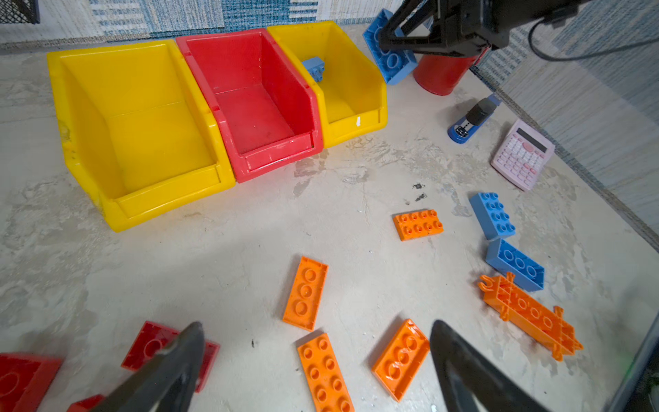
### To put a marker next to the pink calculator @ (525, 152) on the side farthest from the orange brick @ (300, 313), should it go on the left or right of the pink calculator @ (525, 152) in the photo?
right

### If the orange brick @ (300, 313) slid into the blue brick @ (506, 259), which way would the blue brick @ (506, 259) get knocked from the camera's view, right or left?
right

### Would the pink calculator @ (525, 152) appear on the left or right if this photo were shown mirrored?
left

### Looking from the camera, should the label 'the blue brick @ (506, 259) is on the right of the orange lego @ (399, 362)' be rejected?
no

### Subtracting the camera distance of the orange brick @ (300, 313) from that of the pink calculator @ (525, 152), is the result negative or positive?
positive

